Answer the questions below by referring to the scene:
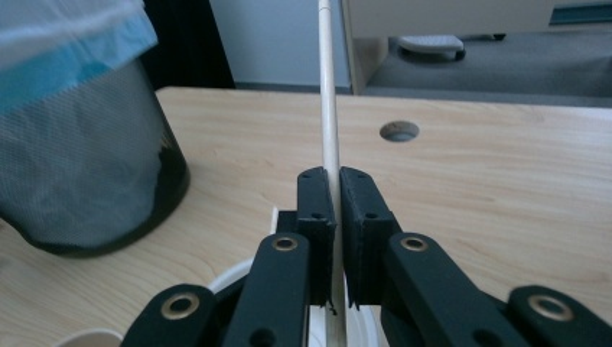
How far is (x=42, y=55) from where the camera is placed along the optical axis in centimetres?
20.1

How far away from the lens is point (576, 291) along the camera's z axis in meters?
0.223

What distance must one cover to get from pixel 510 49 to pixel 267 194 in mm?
1950

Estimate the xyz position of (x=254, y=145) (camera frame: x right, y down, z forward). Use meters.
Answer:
(-0.072, -0.040, 0.453)

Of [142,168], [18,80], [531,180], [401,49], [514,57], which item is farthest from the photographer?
[401,49]

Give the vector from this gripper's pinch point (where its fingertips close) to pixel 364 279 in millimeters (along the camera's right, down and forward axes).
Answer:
(6, 20, -33)

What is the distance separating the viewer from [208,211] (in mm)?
364

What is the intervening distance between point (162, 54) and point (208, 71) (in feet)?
0.743

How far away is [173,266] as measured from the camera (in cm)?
31.2

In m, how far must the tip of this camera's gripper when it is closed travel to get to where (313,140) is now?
0.323

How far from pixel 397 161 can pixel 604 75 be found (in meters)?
1.630

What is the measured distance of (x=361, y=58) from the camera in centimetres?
167.1

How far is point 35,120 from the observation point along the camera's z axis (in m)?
0.263

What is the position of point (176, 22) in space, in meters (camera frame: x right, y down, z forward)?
(-0.582, -0.684, 1.415)

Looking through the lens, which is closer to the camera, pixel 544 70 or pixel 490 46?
pixel 544 70

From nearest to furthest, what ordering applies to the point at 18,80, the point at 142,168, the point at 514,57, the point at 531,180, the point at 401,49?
1. the point at 18,80
2. the point at 531,180
3. the point at 142,168
4. the point at 514,57
5. the point at 401,49

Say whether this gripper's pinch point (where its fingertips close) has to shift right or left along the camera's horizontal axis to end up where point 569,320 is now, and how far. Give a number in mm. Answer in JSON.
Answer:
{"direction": "right", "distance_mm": 35}

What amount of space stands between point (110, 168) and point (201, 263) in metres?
0.137

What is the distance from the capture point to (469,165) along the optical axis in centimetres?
33.7

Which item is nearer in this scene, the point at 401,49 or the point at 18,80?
the point at 18,80

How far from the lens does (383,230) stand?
0.077 meters

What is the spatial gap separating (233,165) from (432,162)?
9.91 inches

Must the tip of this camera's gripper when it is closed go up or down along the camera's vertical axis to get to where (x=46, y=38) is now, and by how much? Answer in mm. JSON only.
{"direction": "up", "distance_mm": 93}

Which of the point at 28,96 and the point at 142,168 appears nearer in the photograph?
the point at 28,96

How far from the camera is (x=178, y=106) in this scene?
2.034 feet

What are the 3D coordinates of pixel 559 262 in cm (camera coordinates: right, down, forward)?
(19.7, 6.9, 24.1)

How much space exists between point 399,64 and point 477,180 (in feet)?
5.754
